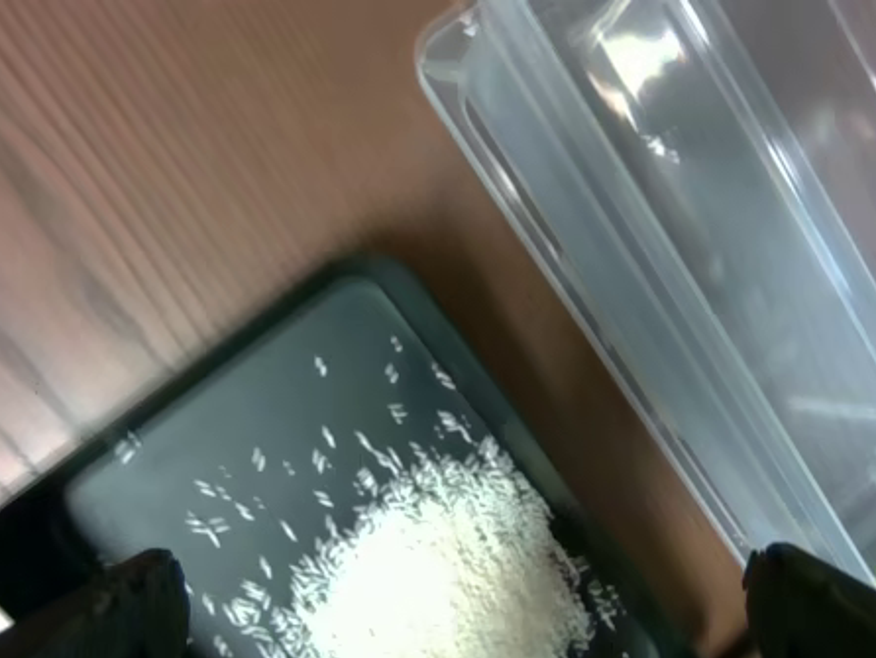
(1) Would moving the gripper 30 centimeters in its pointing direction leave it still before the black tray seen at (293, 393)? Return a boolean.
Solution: false
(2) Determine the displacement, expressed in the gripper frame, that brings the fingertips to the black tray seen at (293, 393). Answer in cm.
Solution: 7.2 left; 6.3 down; 16.7 forward
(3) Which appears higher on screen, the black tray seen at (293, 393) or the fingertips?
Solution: the black tray seen at (293, 393)
